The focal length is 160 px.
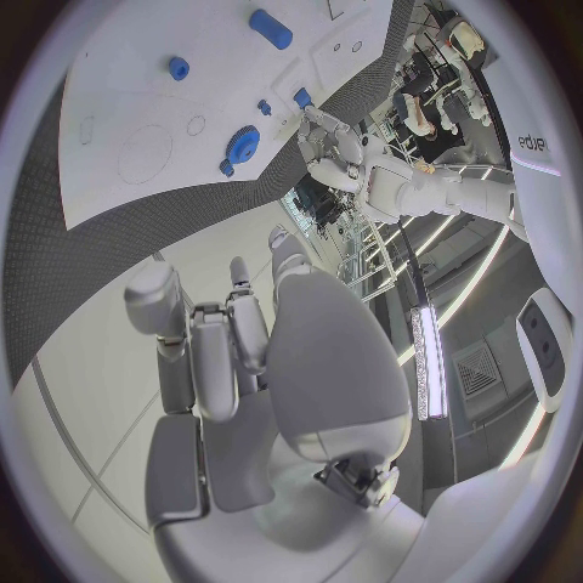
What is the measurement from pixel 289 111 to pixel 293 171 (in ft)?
1.178

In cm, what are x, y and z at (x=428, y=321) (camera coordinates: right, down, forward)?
(58.2, 9.6, 52.7)

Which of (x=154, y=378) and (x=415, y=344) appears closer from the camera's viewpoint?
(x=415, y=344)

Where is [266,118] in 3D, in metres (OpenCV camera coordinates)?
(-0.033, -0.230, 0.214)

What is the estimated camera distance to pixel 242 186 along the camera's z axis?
38.4 cm

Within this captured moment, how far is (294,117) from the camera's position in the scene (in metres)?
0.254

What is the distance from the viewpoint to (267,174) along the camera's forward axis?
43.1 centimetres

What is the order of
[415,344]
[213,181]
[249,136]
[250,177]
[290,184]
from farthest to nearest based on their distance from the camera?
[290,184]
[415,344]
[250,177]
[213,181]
[249,136]

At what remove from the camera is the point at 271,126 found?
9.59 inches

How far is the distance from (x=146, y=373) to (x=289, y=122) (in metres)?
1.269

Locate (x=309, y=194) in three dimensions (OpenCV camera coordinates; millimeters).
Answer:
(292, -1004, 1975)

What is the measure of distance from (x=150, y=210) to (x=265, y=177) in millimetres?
337

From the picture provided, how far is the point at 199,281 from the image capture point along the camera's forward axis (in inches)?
39.38

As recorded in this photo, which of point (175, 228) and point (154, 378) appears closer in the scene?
point (175, 228)

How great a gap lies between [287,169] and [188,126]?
1.415 feet

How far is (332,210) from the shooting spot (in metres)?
2.074

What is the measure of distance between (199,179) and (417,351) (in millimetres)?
802

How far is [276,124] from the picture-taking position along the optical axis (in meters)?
0.246

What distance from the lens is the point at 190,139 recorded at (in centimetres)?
14.7

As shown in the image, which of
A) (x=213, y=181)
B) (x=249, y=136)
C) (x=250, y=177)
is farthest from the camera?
(x=250, y=177)

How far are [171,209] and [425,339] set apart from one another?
2.790ft

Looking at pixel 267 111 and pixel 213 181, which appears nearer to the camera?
pixel 267 111

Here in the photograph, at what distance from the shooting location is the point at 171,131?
0.119m
